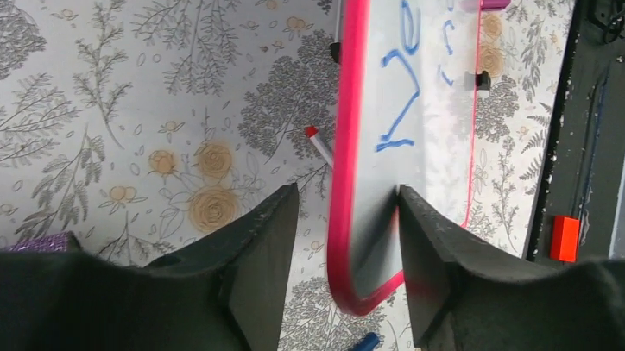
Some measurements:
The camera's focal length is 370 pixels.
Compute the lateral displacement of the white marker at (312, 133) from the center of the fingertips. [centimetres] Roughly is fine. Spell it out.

Left: three centimetres.

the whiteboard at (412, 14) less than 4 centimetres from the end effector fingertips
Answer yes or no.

No.

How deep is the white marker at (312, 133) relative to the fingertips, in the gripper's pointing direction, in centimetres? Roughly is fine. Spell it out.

Fourteen centimetres.

